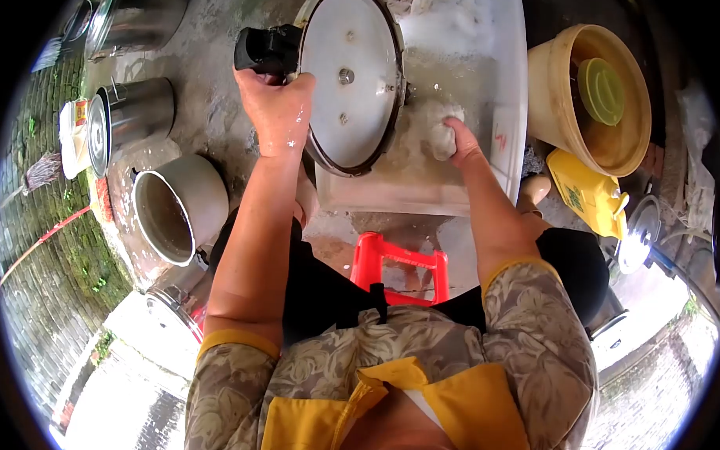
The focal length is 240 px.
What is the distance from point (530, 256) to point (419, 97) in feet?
1.427

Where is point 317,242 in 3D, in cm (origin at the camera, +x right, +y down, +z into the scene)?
(-14.3, 5.7, 81.4)

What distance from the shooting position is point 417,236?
75.4 cm

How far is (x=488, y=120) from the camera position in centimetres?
54.0

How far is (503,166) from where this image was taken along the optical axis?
0.481m

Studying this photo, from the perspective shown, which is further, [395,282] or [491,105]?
[395,282]

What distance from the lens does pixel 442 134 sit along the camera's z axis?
0.448 m

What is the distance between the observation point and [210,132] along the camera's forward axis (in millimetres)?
651

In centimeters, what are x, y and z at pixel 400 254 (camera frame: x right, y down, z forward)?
(11.7, 8.5, 69.0)

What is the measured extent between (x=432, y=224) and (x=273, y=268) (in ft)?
1.784

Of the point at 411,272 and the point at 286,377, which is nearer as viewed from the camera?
the point at 286,377

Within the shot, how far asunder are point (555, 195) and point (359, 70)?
0.694 m

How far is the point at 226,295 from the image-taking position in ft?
0.758

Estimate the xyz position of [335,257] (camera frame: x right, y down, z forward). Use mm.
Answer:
(-86, 115, 844)

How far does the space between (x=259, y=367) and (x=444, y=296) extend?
1.708 ft

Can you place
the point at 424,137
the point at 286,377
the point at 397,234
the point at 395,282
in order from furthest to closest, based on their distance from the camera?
the point at 395,282 → the point at 397,234 → the point at 424,137 → the point at 286,377

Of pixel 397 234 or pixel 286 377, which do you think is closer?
pixel 286 377

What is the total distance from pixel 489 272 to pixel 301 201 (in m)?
0.467

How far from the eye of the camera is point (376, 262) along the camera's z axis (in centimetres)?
65.1

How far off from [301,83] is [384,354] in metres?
0.284

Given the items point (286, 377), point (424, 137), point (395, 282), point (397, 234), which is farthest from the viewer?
point (395, 282)

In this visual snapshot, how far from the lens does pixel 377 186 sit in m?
0.582

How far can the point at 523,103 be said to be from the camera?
1.195 ft
